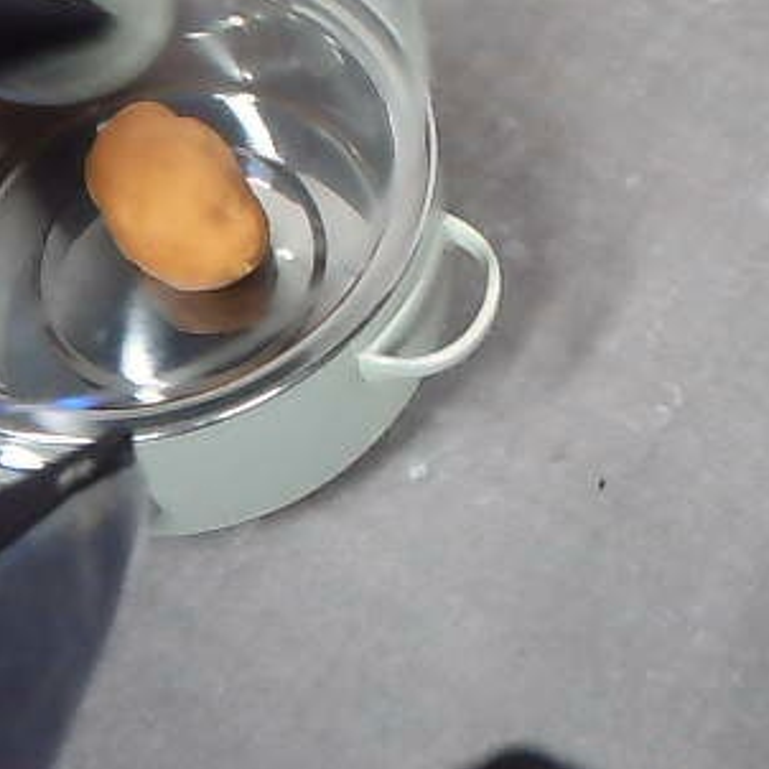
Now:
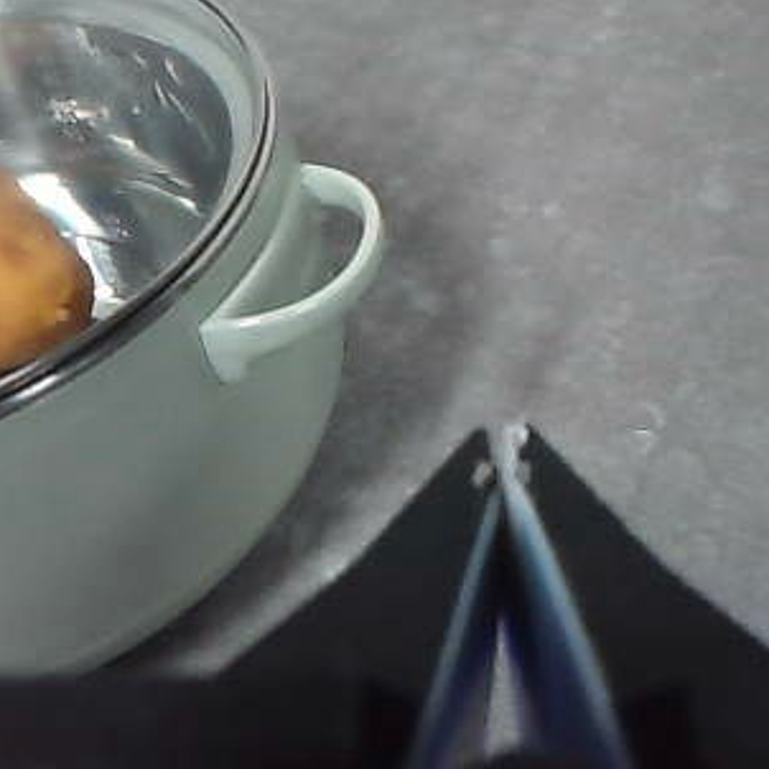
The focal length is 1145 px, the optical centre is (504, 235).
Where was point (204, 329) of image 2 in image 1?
[361, 357]
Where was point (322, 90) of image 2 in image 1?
[458, 4]
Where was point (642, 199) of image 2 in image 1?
[710, 188]
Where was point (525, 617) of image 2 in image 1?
on the gripper
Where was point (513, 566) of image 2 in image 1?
on the gripper
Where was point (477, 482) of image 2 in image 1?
on the gripper
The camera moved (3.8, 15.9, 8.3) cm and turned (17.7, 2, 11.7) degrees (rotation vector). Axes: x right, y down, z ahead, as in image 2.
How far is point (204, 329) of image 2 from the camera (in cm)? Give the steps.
Match in image 1: (361, 357)
Lens distortion: small
Without the rotation = (361, 357) rotated by (-17.7, -2, -11.7) degrees = (374, 773)
Shift in y = 773 − 329 = 444 px
Pixels from centre = 773 − 235 = 538 px
Depth = (focal length × move down − pixels from centre × move ahead) / shift = (1145 × 15.9 − 538 × 8.3) / 444 = (18205.5 − 4465.4) / 444 = 13740.1 / 444 = 30.9 cm
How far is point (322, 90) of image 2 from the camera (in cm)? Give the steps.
Match in image 1: (458, 4)
Lens distortion: small
Without the rotation = (458, 4) rotated by (-17.7, -2, -11.7) degrees = (409, 377)
Shift in y = 377 − 90 = 287 px
Pixels from centre = 377 − 235 = 142 px
Depth = (focal length × move down − pixels from centre × move ahead) / shift = (1145 × 15.9 − 142 × 8.3) / 287 = (18205.5 − 1178.6) / 287 = 17026.9 / 287 = 59.3 cm
